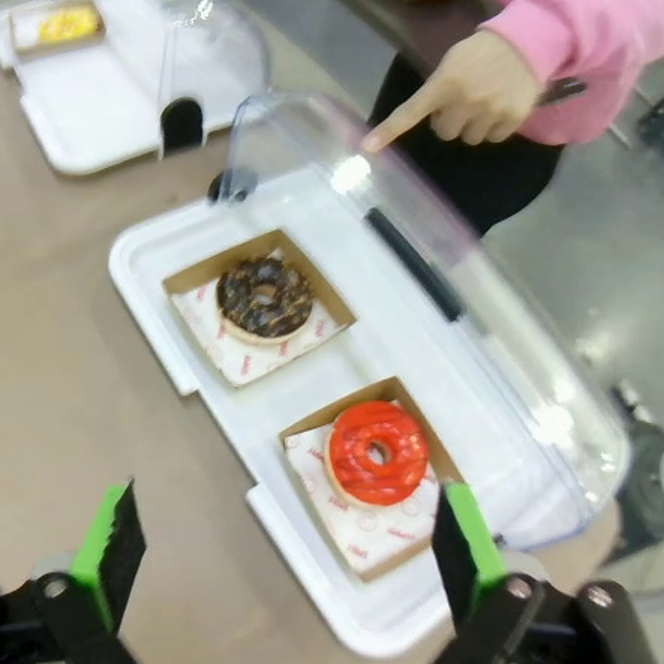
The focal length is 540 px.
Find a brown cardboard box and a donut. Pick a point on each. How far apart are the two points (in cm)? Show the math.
Brown cardboard box: pixel (390, 390), depth ≈ 49.1 cm
Donut: pixel (381, 424), depth ≈ 45.7 cm
Offset in the image plane ≈ 3.1 cm
Depth offset = 49.1 − 45.7 = 3.4 cm
Distance = √(offset in the image plane² + depth offset²) = √(3.1² + 3.4²) = 4.6 cm
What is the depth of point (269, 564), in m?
0.428
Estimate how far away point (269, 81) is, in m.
0.634
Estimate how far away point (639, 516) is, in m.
1.057
